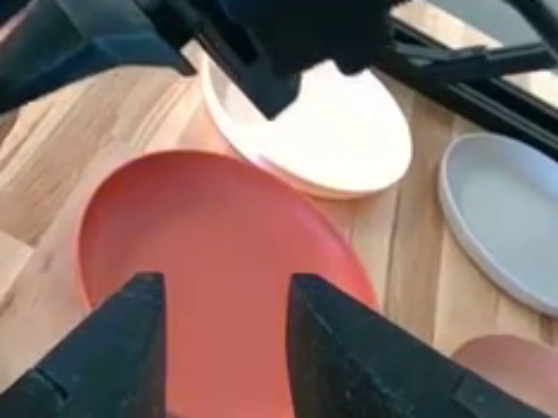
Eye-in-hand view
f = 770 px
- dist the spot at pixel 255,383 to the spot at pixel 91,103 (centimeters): 23.2
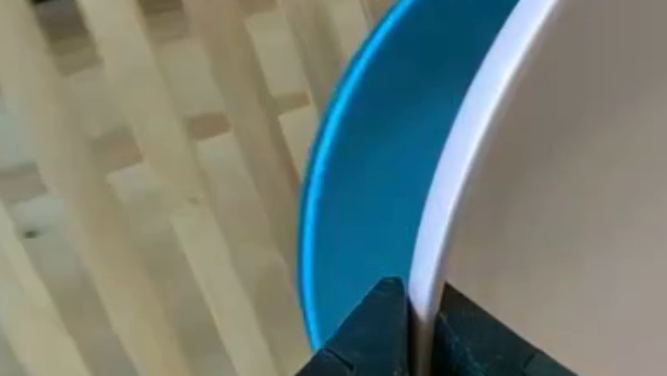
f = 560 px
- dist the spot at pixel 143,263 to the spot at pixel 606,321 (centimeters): 13.5
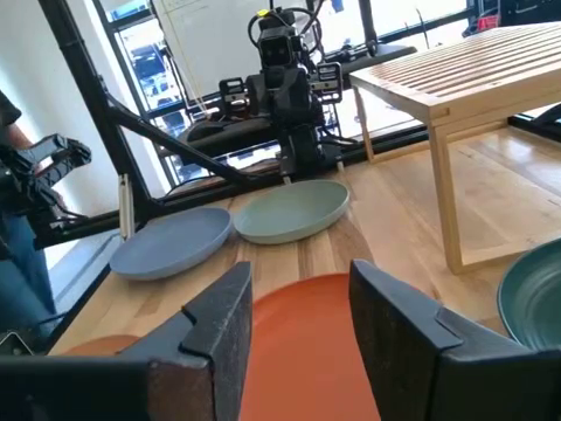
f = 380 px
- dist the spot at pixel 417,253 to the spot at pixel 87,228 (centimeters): 70.2
